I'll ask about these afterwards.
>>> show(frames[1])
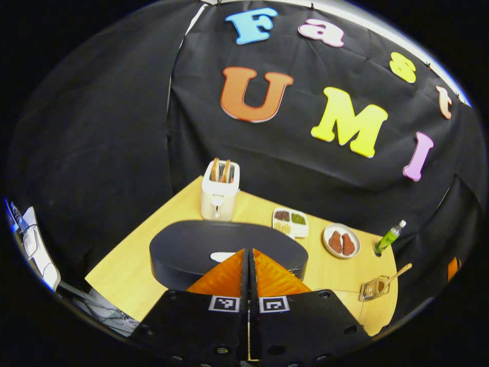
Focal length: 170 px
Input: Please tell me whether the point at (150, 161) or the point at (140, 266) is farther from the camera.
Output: the point at (150, 161)
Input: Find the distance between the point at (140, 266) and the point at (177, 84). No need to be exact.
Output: about 857 mm
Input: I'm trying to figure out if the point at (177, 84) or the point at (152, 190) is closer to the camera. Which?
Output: the point at (177, 84)
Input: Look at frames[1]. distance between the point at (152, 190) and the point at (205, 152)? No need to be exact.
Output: about 401 mm
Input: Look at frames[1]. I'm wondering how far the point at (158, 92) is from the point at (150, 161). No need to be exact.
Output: about 403 mm
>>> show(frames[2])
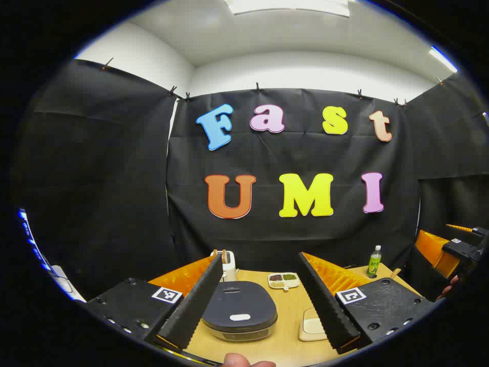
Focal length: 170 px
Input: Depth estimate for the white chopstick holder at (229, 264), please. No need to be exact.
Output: about 629 mm
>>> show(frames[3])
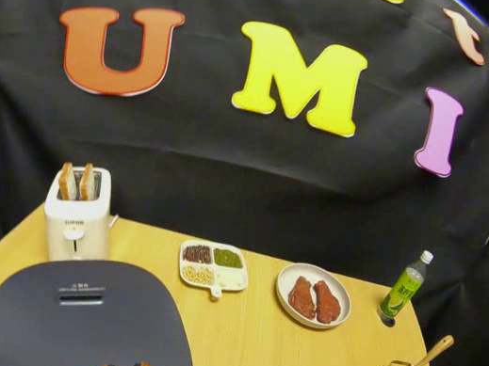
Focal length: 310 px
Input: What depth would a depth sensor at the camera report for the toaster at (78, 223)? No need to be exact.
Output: about 424 mm
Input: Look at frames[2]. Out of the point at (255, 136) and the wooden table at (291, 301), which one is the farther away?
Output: the point at (255, 136)
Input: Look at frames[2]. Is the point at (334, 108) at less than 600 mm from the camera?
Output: no
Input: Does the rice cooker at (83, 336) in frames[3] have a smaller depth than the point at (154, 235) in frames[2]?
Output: yes
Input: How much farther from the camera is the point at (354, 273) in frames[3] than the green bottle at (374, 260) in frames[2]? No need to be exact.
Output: 403 mm
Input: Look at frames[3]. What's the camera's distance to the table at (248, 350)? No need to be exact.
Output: about 437 mm
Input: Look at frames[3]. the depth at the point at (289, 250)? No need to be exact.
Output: about 869 mm
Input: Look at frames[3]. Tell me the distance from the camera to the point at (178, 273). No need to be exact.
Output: about 568 mm
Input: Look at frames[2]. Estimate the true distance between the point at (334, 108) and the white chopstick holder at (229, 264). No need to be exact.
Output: about 1195 mm
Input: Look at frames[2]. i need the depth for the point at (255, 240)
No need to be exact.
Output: about 895 mm
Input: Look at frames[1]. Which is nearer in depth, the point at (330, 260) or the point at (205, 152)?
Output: the point at (330, 260)
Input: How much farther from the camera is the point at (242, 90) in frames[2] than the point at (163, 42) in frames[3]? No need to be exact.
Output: 350 mm
